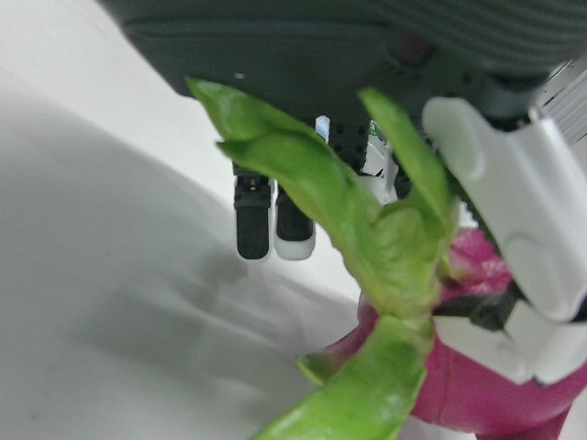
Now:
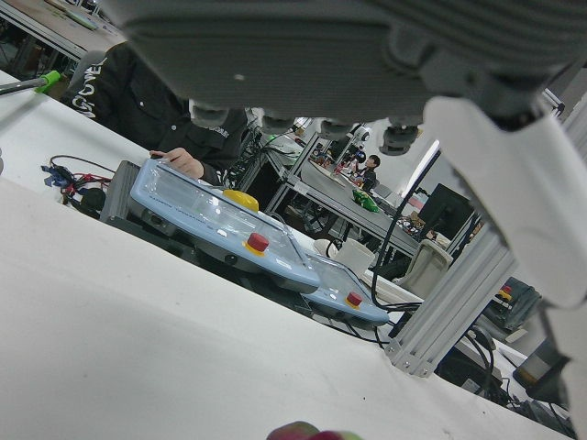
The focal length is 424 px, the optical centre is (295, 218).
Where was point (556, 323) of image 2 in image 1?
moved
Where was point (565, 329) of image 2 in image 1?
moved
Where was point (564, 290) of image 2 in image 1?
on the gripper
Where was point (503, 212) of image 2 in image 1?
on the gripper
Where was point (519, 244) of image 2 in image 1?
on the gripper
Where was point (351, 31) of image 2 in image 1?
on the gripper
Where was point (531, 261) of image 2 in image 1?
on the gripper
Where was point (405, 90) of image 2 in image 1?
on the gripper
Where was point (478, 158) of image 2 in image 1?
on the gripper
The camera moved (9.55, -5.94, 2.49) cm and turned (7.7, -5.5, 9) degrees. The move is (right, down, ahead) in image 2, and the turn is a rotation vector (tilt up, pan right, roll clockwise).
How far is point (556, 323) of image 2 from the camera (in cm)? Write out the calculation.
In image 1: it moved, so can't triangulate
Estimated depth ≈ 8.9 cm
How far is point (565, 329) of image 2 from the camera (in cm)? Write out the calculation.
In image 1: it moved, so can't triangulate
Estimated depth ≈ 8.9 cm
